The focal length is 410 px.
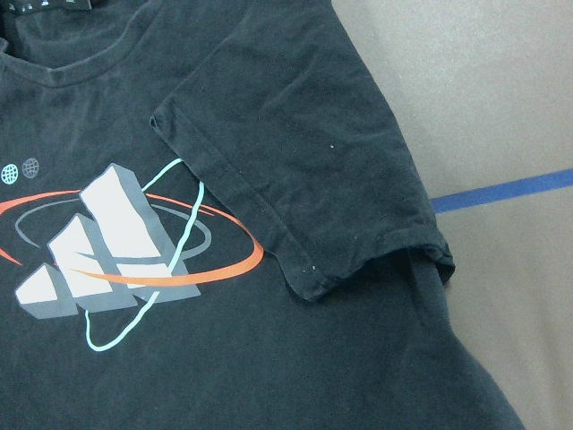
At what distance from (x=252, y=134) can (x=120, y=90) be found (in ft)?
0.412

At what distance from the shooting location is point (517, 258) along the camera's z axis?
0.243 metres

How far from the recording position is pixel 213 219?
0.302 meters

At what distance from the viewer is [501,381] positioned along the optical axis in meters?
0.237

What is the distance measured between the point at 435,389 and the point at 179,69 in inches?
11.26

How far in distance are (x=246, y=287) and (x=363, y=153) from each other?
12.1 cm

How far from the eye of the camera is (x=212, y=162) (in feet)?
0.983

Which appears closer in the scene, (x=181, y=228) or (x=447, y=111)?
(x=447, y=111)

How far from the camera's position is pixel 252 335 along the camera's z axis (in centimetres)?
28.2

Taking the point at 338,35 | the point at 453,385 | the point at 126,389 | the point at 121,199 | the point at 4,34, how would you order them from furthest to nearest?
the point at 4,34
the point at 121,199
the point at 126,389
the point at 338,35
the point at 453,385

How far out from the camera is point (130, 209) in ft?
1.056

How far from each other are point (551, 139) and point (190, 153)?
238 mm

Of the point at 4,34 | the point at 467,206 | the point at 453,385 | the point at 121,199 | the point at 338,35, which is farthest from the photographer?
the point at 4,34

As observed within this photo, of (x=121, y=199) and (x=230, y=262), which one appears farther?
(x=121, y=199)

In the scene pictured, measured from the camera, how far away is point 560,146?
0.244m

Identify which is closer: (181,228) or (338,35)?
(338,35)

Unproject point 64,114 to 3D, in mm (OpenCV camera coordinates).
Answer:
(-189, -84, 349)

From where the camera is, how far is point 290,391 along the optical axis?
26.8 centimetres

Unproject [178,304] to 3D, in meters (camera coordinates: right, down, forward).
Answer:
(-0.079, 0.066, 0.301)

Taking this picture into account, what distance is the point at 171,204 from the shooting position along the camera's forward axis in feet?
1.025

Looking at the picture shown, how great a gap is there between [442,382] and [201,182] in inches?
8.15

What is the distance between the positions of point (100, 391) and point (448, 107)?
12.48 inches

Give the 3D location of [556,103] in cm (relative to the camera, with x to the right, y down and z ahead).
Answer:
(16.2, -6.6, 24.8)
